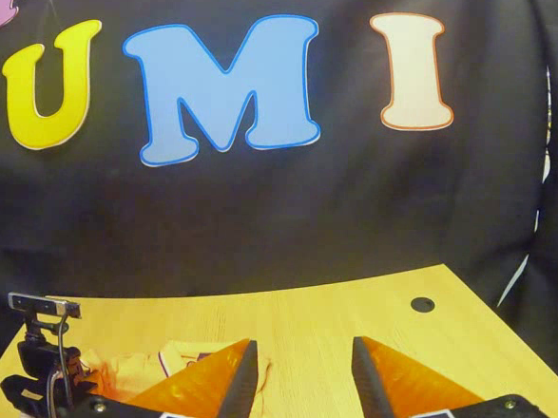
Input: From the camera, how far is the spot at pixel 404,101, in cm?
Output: Approximately 57.8 centimeters.
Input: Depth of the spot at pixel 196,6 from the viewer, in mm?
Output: Approximately 489 millimeters.
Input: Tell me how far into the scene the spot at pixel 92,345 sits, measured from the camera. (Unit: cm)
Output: It's 51.8 centimeters away.
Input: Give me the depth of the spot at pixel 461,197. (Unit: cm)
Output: Depth: 66.2 centimeters.
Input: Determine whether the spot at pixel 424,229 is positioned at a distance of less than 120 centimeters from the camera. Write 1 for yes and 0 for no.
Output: 1
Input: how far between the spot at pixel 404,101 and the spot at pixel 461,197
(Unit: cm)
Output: About 30.9 centimeters apart.
